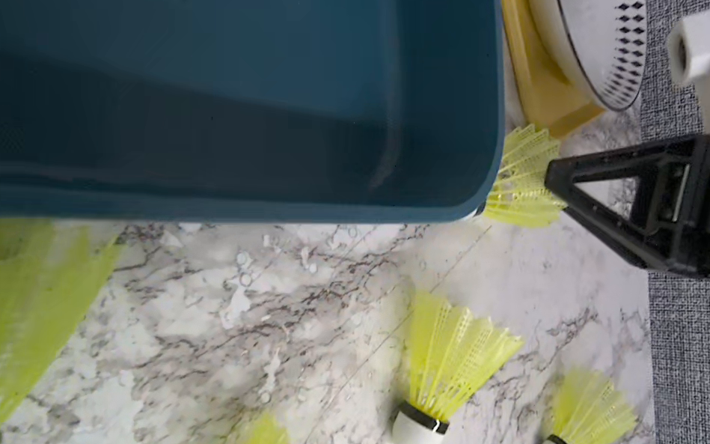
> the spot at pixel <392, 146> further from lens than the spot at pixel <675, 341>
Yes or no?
No.
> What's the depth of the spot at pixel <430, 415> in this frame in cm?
24.4
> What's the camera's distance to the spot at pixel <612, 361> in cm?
45.1
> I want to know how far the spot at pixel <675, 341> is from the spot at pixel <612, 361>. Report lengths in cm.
20.3
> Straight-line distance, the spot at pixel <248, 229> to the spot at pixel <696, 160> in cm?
21.0
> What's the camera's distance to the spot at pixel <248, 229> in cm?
21.4
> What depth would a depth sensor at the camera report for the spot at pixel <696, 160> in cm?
22.1
